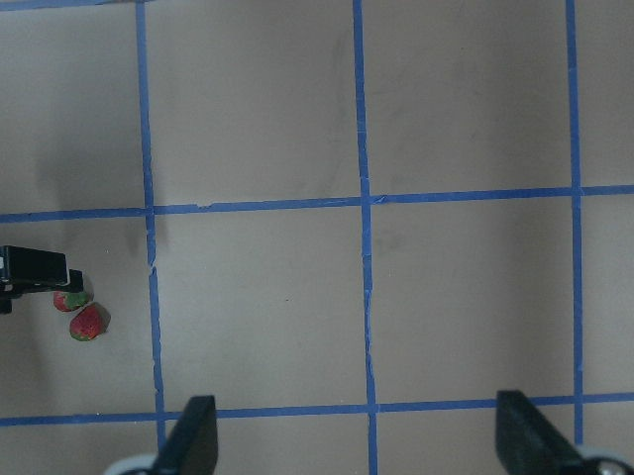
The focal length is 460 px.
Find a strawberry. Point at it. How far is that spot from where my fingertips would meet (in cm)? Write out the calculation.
Where the fingertips would meet: at (353, 404), depth ≈ 16.0 cm
Strawberry: at (86, 326), depth ≈ 50.2 cm
Forward = object depth - fingertip depth = 50.2 - 16.0 = 34.2 cm
Right of the fingertips ≈ -26.5 cm
Down from the fingertips ≈ 3.8 cm
Distance = sqrt(forward^2 + right^2 + down^2) = sqrt(34.2^2 + (-26.5)^2 + 3.8^2) = 43.4 cm
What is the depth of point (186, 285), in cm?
52.4
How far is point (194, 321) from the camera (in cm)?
52.6
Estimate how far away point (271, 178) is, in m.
0.517
